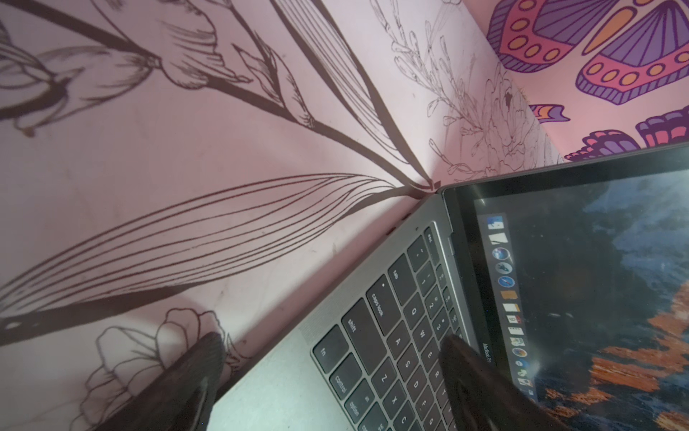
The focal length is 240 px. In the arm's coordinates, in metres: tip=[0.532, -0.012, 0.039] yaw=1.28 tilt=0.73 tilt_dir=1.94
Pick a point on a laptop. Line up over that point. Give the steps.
Laptop: pixel (537, 262)
Spot straight below the gripper: (310, 327)
Offset right in the picture ≈ 0.137 m
Offset up in the picture ≈ 0.018 m
Picture right, in the arm's axes = (cos(yaw), sin(yaw)) = (cos(1.28), sin(1.28)) = (0.287, 0.958)
Picture up, in the arm's axes = (-sin(yaw), cos(yaw)) = (-0.958, 0.287)
Move = offset right × picture right + offset up × picture up = 0.137 × (0.287, 0.958) + 0.018 × (-0.958, 0.287) = (0.022, 0.136) m
Goal = tip + move = (0.532, -0.012) + (0.022, 0.136) = (0.554, 0.124) m
Length of the move = √(0.022² + 0.136²) = 0.138 m
Already lined up (within 0.02 m)? 0.138 ≥ 0.02, so no
